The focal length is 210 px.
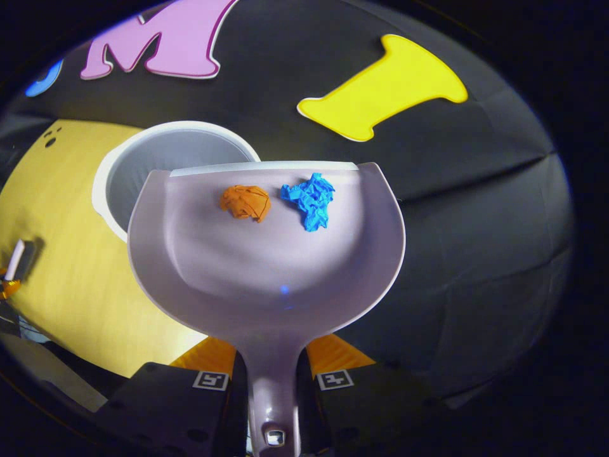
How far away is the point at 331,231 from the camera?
17.3cm

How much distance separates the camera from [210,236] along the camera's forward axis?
154mm

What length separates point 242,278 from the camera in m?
0.149

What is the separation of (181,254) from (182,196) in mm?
60

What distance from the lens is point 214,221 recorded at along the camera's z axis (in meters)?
0.157

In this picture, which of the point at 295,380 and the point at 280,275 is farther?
the point at 280,275

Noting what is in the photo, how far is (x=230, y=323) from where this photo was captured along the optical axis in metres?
0.113

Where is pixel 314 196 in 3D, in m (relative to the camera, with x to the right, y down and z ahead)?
(0.008, -0.029, 0.163)

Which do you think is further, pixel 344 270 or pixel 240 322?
pixel 344 270

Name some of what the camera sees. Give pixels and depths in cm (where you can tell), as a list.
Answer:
- blue paper wad [310,200]: 16.1 cm
- dustpan [269,266]: 15.7 cm
- orange paper wad [245,201]: 15.3 cm
- garbage bin [160,152]

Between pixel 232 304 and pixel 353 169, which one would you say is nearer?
pixel 232 304

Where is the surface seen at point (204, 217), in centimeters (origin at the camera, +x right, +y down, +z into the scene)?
(-8.4, -1.1, 15.7)

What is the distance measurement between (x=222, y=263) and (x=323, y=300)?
8.6 cm

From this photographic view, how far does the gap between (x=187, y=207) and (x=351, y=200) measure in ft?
0.485

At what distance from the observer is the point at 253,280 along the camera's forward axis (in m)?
0.151

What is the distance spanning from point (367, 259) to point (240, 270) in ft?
0.339

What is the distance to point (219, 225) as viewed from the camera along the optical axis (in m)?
0.157

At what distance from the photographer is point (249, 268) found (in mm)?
153
